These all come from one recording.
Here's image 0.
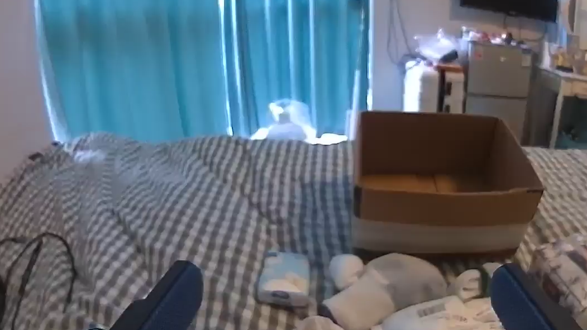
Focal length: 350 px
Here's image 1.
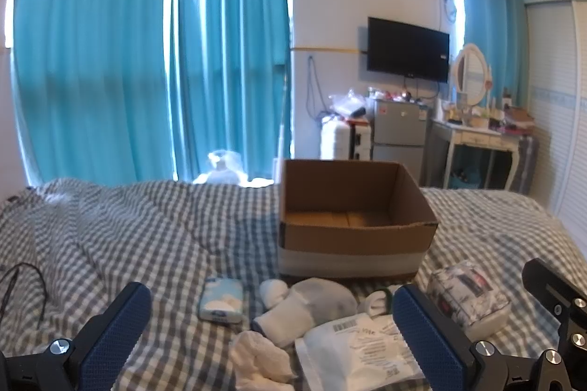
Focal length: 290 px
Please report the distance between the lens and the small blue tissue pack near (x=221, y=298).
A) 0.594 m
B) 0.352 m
B)
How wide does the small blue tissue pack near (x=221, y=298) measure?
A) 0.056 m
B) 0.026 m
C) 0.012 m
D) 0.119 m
A)
